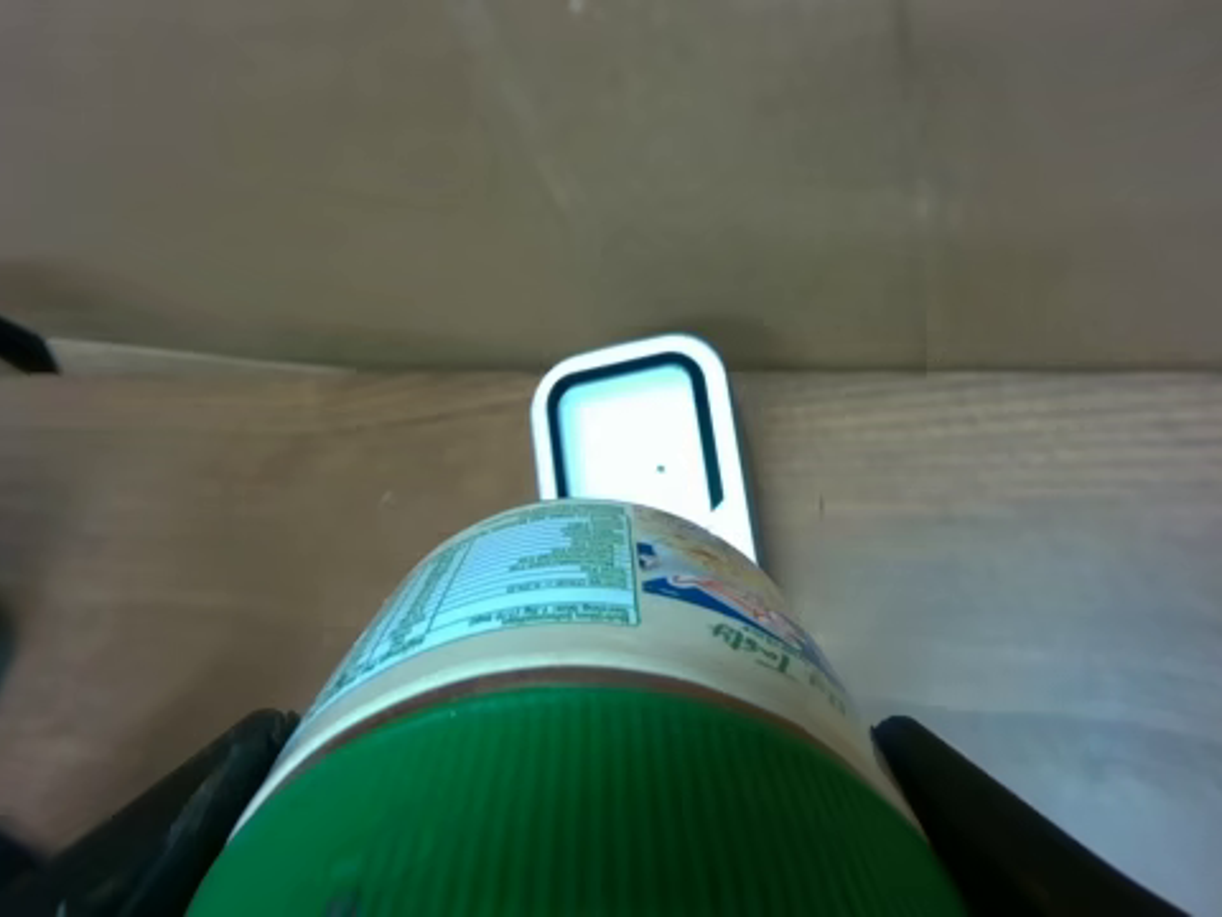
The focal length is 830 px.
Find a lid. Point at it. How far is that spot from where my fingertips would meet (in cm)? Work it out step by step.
Where the fingertips would meet: pixel (591, 758), depth ≈ 9.5 cm
Lid: pixel (540, 801), depth ≈ 6.5 cm
Ahead = object depth - fingertip depth = 6.5 - 9.5 = -3.0 cm
Right of the fingertips ≈ -0.4 cm
Down from the fingertips ≈ -0.8 cm
Total distance = sqrt(ahead^2 + right^2 + down^2) = sqrt((-3.0)^2 + (-0.4)^2 + (-0.8)^2) = 3.1 cm
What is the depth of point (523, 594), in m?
0.09
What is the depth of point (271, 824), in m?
0.07
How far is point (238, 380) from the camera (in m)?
0.59
